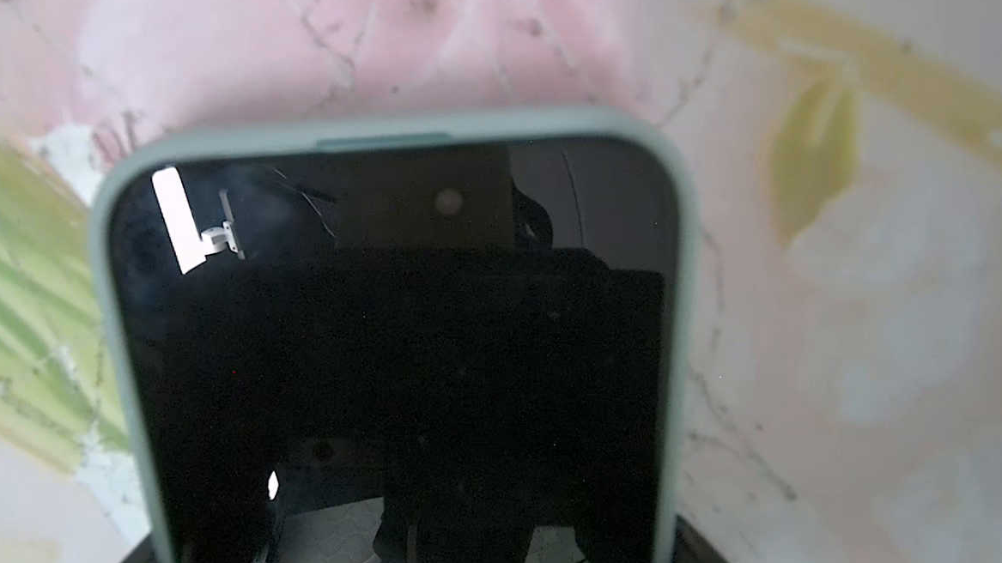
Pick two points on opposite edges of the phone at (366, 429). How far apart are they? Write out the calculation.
Actual span ≈ 8.0 cm
Endpoints: (129, 429), (677, 429)
Span in the image = 677 - 129 = 548 px
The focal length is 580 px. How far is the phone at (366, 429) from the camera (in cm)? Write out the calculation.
Distance = focal length · actual span / span in the image = 580 · 8.0 / 548 = 8.5 cm
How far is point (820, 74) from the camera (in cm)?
7.3
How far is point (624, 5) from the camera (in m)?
0.072
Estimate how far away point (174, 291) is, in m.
0.079
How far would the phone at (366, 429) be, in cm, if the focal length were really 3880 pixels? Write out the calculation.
Distance = focal length · actual span / span in the image = 3880 · 8.0 / 548 = 56.6 cm
